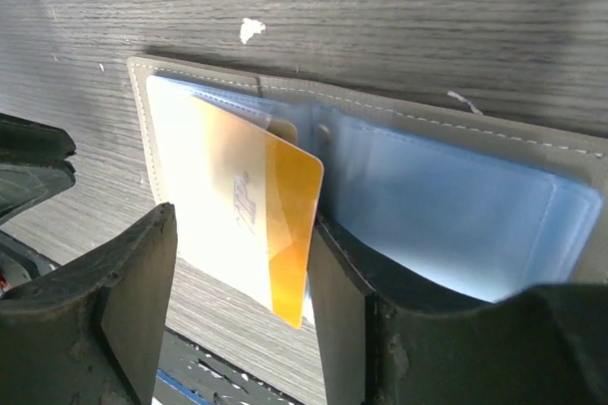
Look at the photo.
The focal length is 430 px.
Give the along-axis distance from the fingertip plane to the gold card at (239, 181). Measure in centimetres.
Counting only the direction the gripper points, the gold card at (239, 181) is ahead of the jaw tips by 1.3 centimeters.
